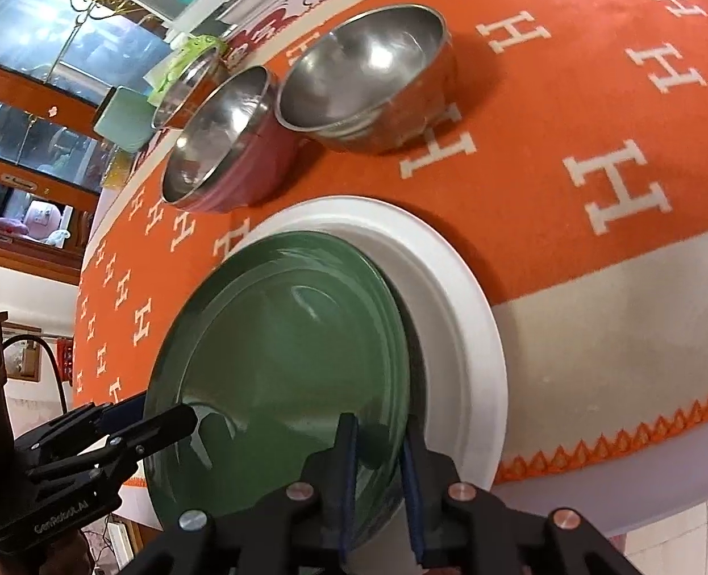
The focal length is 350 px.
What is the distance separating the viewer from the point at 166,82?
0.440 meters

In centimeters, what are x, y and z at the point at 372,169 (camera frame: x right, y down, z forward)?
(1.1, -7.4, 20.9)

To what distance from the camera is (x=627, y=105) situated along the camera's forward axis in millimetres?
129

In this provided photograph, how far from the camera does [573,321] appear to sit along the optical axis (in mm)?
126

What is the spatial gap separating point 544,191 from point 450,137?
6.6 centimetres

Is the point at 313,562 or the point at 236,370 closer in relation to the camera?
the point at 313,562

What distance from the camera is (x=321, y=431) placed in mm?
136

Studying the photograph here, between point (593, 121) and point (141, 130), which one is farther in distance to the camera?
point (141, 130)

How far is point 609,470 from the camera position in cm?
9.9

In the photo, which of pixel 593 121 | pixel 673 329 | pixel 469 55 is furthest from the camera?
pixel 469 55

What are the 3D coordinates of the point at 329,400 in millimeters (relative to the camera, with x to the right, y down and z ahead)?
(-11, 47, 139)

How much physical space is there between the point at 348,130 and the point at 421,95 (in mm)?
39

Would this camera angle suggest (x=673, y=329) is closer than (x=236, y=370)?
Yes

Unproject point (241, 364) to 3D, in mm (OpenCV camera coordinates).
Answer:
(-60, 40, 175)

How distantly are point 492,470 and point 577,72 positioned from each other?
0.224 metres

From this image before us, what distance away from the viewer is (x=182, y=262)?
0.314 meters

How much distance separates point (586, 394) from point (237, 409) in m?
0.165

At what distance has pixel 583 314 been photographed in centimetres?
12.4

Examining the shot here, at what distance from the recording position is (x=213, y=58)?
0.343 metres

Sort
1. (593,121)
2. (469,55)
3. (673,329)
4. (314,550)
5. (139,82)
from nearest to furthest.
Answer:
(314,550) < (673,329) < (593,121) < (469,55) < (139,82)

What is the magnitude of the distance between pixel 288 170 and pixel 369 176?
0.078m

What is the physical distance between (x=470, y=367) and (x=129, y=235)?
0.515 metres

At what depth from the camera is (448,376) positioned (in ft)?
0.448
